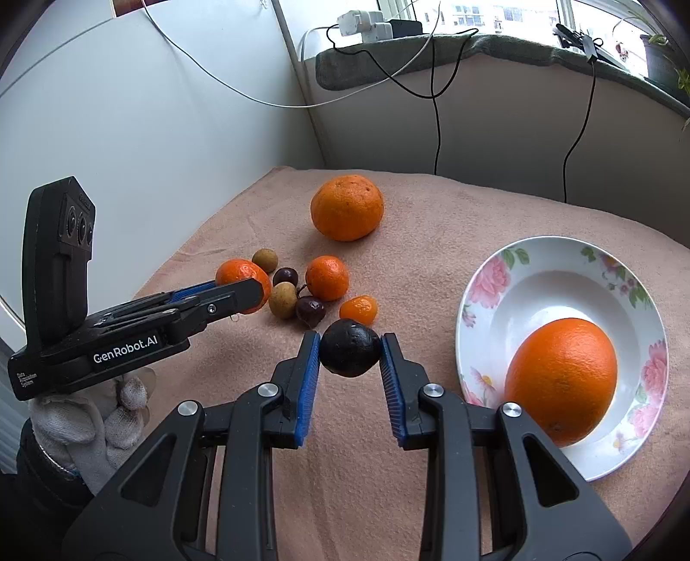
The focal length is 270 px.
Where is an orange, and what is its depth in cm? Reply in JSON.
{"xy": [560, 380], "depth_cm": 7.3}
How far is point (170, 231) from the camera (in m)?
0.313
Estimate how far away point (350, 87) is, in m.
0.397
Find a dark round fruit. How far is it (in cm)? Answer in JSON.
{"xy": [350, 348], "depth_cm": 10.7}
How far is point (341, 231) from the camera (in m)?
0.246
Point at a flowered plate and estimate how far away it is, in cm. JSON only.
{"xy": [508, 276], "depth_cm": 16.5}
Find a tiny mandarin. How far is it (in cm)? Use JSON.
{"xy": [359, 309], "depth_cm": 18.4}
